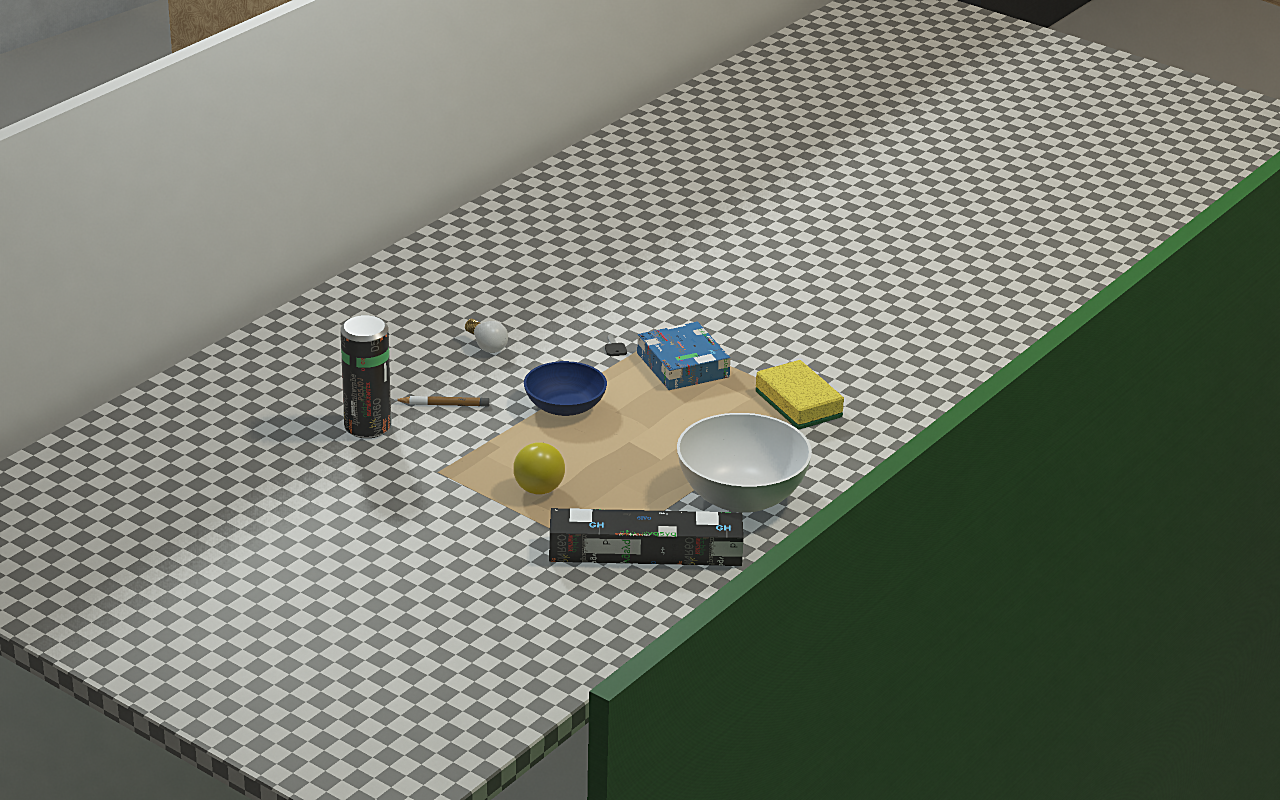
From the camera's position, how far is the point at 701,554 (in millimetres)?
2798

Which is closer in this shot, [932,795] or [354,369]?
[932,795]

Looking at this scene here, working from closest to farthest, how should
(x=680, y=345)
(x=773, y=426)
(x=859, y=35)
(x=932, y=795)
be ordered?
(x=932, y=795) < (x=773, y=426) < (x=680, y=345) < (x=859, y=35)

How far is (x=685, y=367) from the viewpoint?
3091 mm

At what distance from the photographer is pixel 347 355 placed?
2942mm

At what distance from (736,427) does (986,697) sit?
0.418 m

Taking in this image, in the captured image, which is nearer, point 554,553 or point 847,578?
point 847,578

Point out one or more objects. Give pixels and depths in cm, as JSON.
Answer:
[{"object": "ball", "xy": [539, 468], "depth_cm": 287.4}, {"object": "sponge", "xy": [799, 394], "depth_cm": 304.6}]

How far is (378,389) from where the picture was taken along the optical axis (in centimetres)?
296.4

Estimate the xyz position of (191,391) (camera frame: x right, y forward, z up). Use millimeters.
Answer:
(-517, 3072, 10)

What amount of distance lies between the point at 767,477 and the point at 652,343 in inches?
10.93

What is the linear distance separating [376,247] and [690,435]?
658mm

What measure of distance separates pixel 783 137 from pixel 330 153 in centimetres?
70.9

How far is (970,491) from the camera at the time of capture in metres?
2.550

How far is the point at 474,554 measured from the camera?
281.2 cm

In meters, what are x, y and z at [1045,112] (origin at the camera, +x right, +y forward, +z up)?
(0.571, 3.754, 0.405)

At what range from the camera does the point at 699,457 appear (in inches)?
115.50

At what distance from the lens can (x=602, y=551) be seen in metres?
2.796
